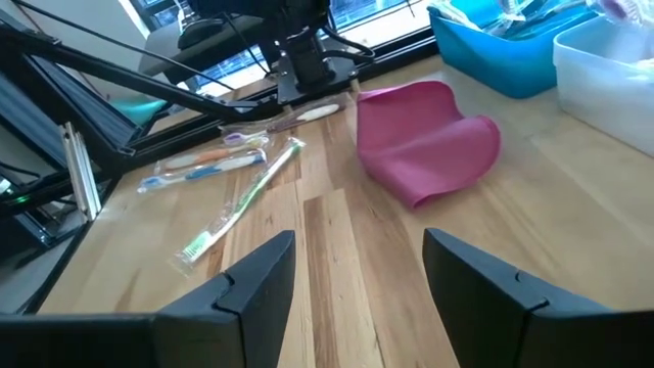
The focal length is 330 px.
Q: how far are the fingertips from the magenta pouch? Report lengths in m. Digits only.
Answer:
0.226
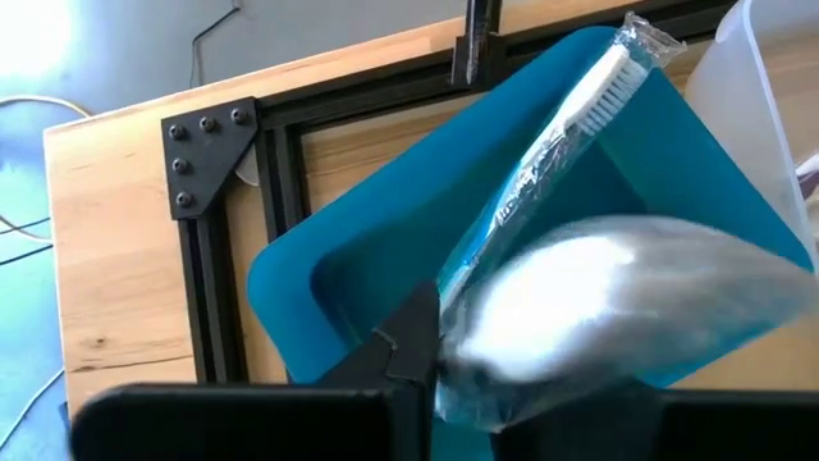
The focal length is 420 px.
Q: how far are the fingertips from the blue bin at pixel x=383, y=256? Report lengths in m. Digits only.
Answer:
0.116
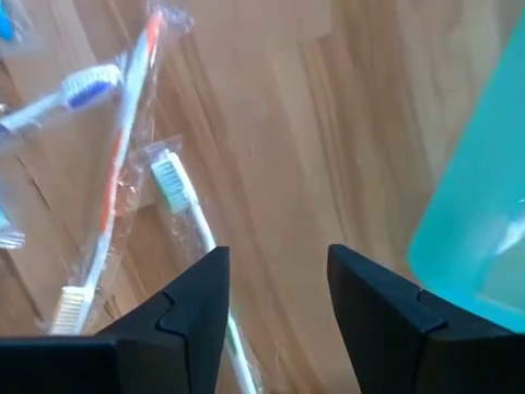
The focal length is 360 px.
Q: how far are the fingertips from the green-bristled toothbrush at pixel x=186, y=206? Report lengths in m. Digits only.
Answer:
0.105
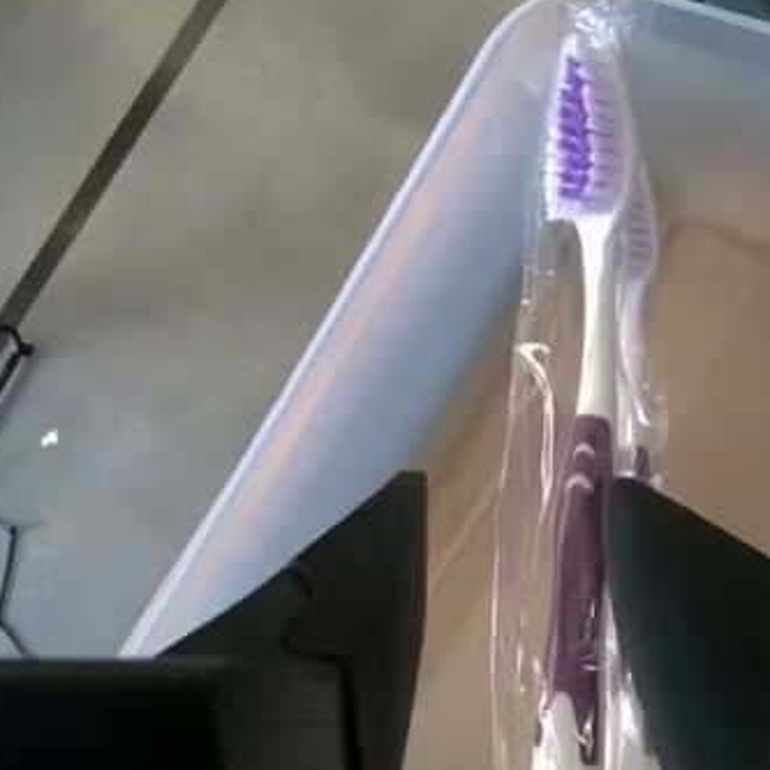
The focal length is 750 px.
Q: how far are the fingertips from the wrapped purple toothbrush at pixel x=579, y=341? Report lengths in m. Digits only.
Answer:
0.039
